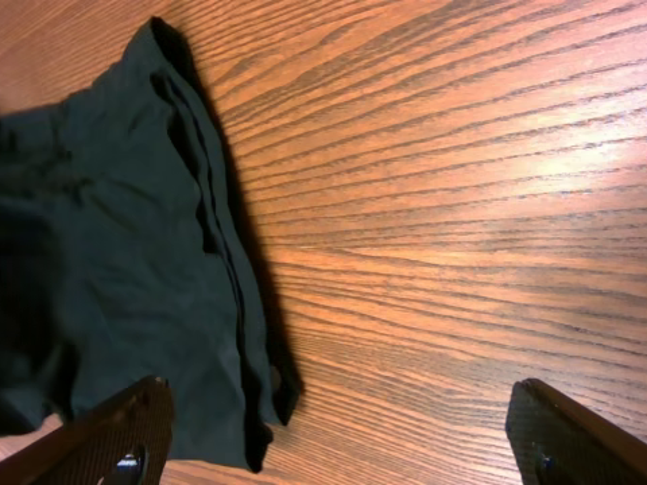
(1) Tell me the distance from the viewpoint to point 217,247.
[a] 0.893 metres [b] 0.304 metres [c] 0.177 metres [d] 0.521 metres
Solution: b
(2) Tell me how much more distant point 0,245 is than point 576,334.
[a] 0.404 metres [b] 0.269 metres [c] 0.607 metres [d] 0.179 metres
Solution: b
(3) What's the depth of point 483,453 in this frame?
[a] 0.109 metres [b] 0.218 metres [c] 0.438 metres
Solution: b
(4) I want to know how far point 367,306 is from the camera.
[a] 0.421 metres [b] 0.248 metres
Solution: b
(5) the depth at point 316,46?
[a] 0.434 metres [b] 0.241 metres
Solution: b
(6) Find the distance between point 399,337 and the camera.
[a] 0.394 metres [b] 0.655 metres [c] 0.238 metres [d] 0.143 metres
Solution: c
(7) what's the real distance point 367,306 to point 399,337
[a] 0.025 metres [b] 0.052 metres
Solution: a
